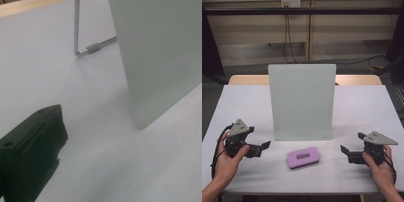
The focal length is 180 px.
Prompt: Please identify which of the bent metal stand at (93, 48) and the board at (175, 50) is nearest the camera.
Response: the board

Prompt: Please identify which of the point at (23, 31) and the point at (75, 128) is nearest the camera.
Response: the point at (75, 128)

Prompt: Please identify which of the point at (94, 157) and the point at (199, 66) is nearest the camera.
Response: the point at (94, 157)

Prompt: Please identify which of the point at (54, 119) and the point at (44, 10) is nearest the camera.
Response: the point at (54, 119)

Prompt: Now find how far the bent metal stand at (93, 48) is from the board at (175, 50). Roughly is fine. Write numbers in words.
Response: thirteen centimetres

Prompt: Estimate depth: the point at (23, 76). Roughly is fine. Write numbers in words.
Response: twenty-five centimetres

